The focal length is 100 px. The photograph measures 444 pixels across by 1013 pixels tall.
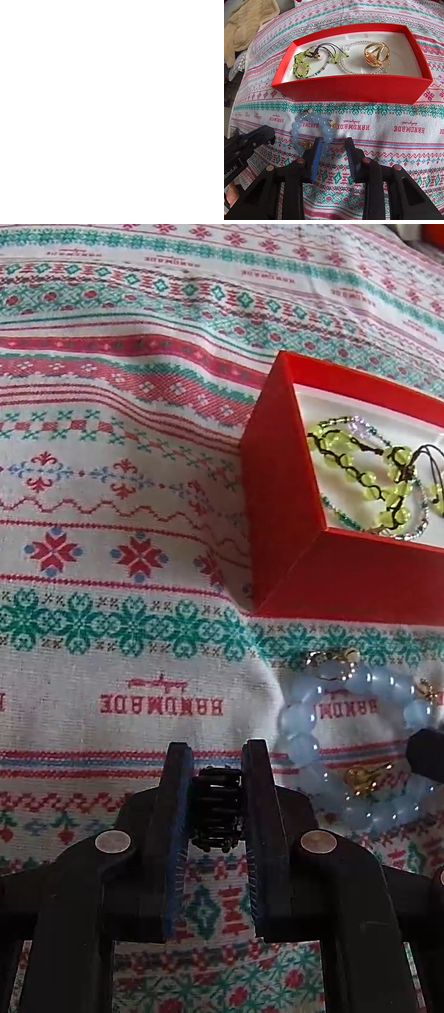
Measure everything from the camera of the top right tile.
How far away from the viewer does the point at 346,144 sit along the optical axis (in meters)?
0.114

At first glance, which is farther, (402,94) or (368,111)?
(368,111)

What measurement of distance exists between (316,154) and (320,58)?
0.392 feet

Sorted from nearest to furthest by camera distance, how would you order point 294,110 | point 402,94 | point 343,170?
point 402,94 < point 343,170 < point 294,110

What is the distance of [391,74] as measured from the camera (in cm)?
9.1

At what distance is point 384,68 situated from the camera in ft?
0.316

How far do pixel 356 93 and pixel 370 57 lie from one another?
4.3 centimetres

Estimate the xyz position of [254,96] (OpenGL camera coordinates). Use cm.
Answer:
(-19.7, 3.6, -20.0)

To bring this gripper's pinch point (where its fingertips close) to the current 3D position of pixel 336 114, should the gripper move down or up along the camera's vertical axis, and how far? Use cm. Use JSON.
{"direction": "up", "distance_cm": 3.6}

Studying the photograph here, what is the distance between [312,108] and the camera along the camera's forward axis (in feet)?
0.497

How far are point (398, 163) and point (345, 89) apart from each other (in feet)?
0.345

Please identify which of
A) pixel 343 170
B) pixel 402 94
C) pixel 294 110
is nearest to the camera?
pixel 402 94

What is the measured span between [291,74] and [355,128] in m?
0.119

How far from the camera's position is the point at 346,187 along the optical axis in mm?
103

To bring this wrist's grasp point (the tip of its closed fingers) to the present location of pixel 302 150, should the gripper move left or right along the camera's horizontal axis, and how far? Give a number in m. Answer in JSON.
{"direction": "left", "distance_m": 0.048}

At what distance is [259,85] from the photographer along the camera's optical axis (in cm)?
20.2

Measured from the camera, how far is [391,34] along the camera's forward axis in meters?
0.096

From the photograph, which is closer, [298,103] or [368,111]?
[368,111]

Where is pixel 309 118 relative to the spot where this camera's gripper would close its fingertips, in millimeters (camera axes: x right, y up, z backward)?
(-38, 29, -22)

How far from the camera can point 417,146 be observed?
0.288ft

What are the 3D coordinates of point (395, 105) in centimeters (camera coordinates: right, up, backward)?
(7.4, 0.6, -10.9)

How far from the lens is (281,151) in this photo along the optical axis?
5.85 inches

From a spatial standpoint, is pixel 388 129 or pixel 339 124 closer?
pixel 388 129

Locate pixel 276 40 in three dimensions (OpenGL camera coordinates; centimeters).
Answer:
(-18.3, 22.6, -24.1)

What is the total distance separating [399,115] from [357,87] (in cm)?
6.1

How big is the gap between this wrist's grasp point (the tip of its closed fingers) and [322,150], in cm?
2.0

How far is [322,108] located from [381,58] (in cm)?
10.2
